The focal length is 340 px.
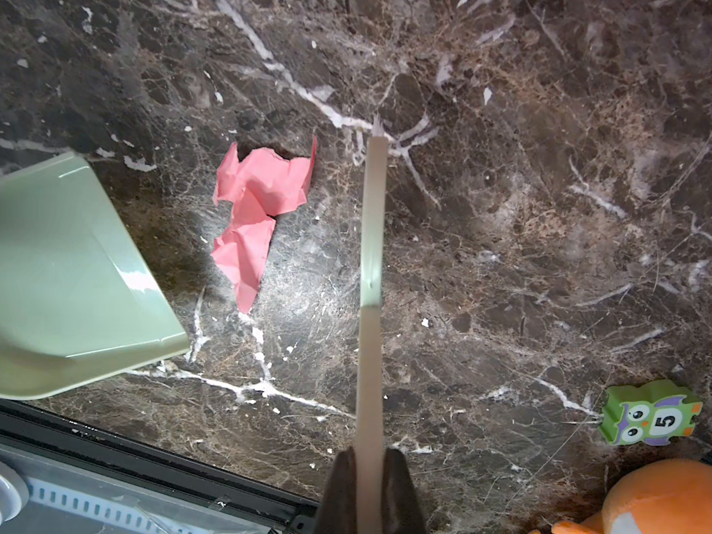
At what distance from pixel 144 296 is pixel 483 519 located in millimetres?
389

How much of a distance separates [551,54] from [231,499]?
0.456 m

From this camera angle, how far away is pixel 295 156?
233 millimetres

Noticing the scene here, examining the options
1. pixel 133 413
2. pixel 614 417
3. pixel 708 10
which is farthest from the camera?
pixel 133 413

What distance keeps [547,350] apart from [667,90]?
186 mm

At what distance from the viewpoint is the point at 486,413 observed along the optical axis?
308 millimetres

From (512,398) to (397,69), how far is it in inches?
10.52

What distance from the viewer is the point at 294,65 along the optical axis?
0.699 ft

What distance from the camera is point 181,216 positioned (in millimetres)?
251

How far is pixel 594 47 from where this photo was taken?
0.667 feet

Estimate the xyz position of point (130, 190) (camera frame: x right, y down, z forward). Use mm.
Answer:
(-157, -50, 245)

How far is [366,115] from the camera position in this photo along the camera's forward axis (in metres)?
0.222

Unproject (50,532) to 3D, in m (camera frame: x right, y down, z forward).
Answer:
(-0.340, 0.277, 0.383)

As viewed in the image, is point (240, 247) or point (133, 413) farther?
point (133, 413)

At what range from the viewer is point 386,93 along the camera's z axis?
8.53 inches

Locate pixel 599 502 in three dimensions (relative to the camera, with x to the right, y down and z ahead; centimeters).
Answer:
(25.8, 23.2, 34.8)

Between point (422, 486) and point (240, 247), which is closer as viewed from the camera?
point (240, 247)

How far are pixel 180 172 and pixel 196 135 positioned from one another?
2.6 centimetres

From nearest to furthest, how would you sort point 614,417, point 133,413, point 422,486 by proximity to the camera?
point 614,417 → point 133,413 → point 422,486

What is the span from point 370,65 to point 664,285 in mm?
266

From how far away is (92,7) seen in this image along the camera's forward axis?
8.11 inches

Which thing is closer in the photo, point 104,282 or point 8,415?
point 104,282

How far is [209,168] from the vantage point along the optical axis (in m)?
0.238
